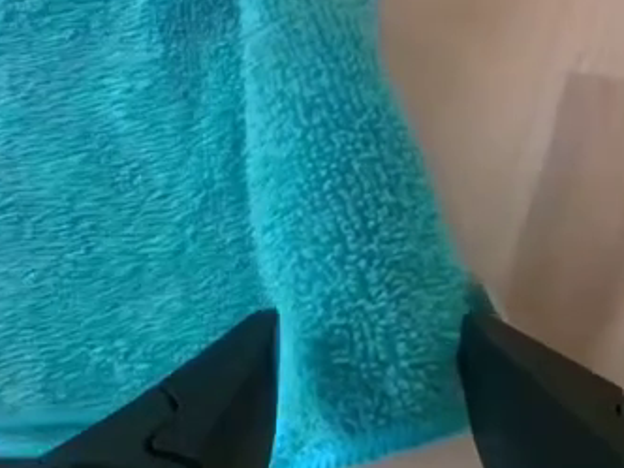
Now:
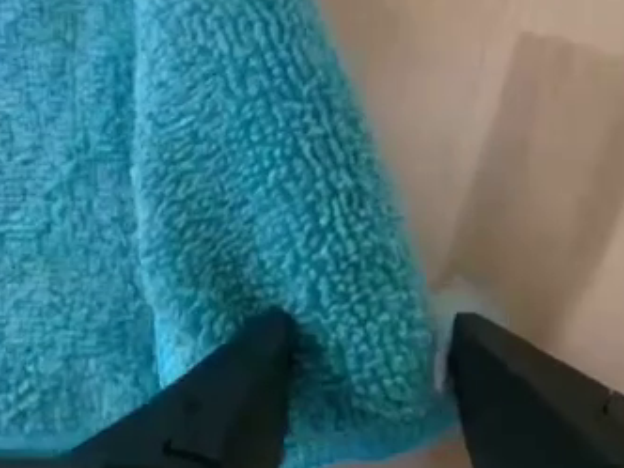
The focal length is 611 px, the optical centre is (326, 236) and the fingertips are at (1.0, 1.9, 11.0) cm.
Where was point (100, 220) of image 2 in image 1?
[224, 241]
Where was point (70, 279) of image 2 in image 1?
[200, 289]
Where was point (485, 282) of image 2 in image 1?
[539, 293]
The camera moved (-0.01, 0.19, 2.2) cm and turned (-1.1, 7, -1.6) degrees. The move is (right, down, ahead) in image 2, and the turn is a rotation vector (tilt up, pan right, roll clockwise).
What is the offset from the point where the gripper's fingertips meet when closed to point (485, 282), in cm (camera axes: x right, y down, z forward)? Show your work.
Same point in image 1: (539, 293)
Lens distortion: small
Corrected for the turn = (539, 293) rotated by (1.1, -7, 1.6) degrees = (457, 284)
Disparity in x = 457 - 485 = -28 px
Pixels from centre = 457 - 326 = 131 px
Depth = (focal length × move right - pixels from centre × move ahead) / disparity = (611 × (-0.01) - 131 × 2.2) / (-28) = (-6.11 - 288.2) / (-28) = -294.31 / (-28) = 10.5 cm
Right of the camera = (x - centre x) × depth / focal length = (485 - 326) × 10.5 / 611 = 2.7 cm
Down from the camera = (y - centre y) × depth / focal length = (282 - 236) × 10.5 / 611 = 0.8 cm
From the fingertips = (right, down, depth) - fingertips = (2.7, 0.8, 10.5) - (1.0, 1.9, 11.0) = (1.7, -1.1, -0.5) cm
Between the fingers? maybe
